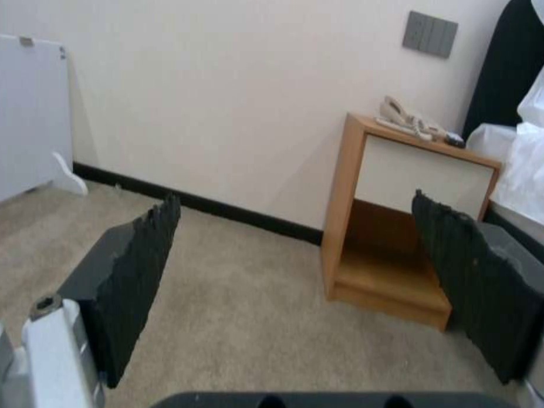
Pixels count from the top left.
**Question:** Could you estimate how far the point at <518, 20> is from the camera? Answer in centimetres. Round it. Tell me briefly.
**Answer:** Close to 89 centimetres.

**Question:** How far off is the point at <518, 20> from the point at <99, 156>? Answer in centimetres. Round it. Tell me briefly.
**Answer:** Straight line: 159 centimetres.

**Question:** Taking 60 centimetres as the threshold, is the point at <272, 179> beyond it from the camera?
**Answer:** Yes.

**Question:** From where the camera is, is the point at <330, 54> the more distant one compared to the point at <99, 156>?
**Answer:** No.

**Question:** Guess how far the point at <269, 131> is from the lens. Answer in centimetres. Round it. Tell me briefly.
**Answer:** Its depth is about 114 centimetres.

**Question:** I need to know: is the point at <226, 262> nearer the camera than the point at <149, 157> is?
**Answer:** Yes.

